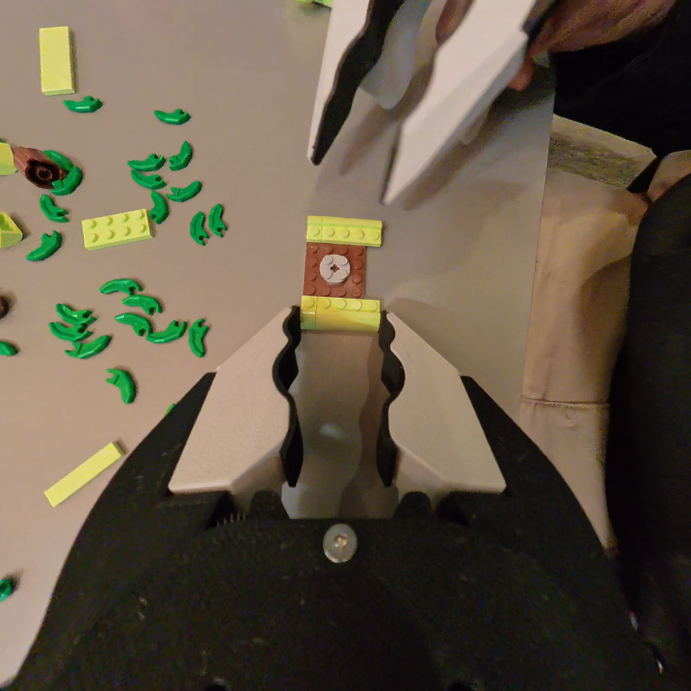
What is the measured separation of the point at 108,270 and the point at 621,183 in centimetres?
63.1

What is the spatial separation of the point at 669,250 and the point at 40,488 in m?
0.301

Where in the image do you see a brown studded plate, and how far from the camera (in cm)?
(358,289), 15.4 cm

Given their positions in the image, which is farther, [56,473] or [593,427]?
[593,427]

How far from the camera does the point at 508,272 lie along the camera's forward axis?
0.542 ft

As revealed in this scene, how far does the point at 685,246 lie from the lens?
0.129 metres

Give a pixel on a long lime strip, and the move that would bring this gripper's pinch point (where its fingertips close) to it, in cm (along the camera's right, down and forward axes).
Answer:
(84, 474), offset (-11.5, 7.1, -2.5)

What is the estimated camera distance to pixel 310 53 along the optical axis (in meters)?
0.189

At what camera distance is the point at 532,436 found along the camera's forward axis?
167mm

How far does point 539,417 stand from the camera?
0.171 metres

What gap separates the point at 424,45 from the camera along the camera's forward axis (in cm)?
19.6

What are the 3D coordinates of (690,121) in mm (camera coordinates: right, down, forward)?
(234, -152, 197)

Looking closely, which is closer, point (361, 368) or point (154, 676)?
point (154, 676)

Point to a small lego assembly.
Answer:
(336, 271)

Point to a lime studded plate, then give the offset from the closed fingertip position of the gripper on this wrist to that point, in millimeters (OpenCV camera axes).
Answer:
[116,228], offset (-120, -47, 0)

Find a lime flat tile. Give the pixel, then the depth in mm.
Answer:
[56, 59], 173 mm

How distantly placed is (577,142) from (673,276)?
1244 millimetres

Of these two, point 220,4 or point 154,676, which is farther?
point 220,4

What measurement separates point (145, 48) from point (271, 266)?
6.63 inches

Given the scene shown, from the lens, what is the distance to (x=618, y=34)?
5.91 inches

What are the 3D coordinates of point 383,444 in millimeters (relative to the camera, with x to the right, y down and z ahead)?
(10, 27, 79)

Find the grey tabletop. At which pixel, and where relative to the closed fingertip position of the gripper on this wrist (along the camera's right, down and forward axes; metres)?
[243,75], offset (-0.064, -0.156, 0.030)

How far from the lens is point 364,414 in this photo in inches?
5.67
